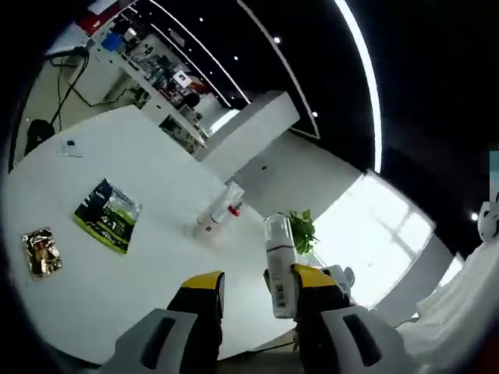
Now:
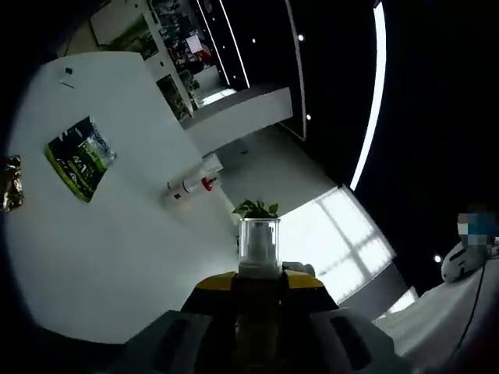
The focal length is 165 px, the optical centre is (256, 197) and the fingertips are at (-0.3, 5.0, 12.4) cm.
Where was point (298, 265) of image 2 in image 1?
[337, 268]
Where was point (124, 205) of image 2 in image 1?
[159, 248]
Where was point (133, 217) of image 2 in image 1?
[171, 257]
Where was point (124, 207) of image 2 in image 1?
[160, 250]
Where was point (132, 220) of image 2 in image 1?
[170, 259]
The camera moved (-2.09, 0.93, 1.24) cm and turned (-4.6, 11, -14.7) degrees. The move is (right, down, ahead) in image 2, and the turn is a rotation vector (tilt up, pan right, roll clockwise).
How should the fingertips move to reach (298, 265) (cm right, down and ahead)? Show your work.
Same point in image 1: (337, 268)
Lens distortion: too large to triangulate
Depth by eye ≈ 22.6 cm
Right of the camera ≈ 6.2 cm
Down from the camera ≈ 10.1 cm
From the fingertips = (right, down, depth) − fingertips = (6.2, 10.1, 22.6) − (-0.3, 5.0, 12.4) = (6.5, 5.1, 10.2) cm
Between the fingers? no
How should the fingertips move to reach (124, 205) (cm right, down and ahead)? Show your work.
Same point in image 1: (159, 248)
Lens distortion: too large to triangulate
Depth by eye ≈ 22.8 cm
Right of the camera ≈ -24.1 cm
Down from the camera ≈ 1.4 cm
From the fingertips = (right, down, depth) − fingertips = (-24.1, 1.4, 22.8) − (-0.3, 5.0, 12.4) = (-23.8, -3.6, 10.4) cm
Between the fingers? no
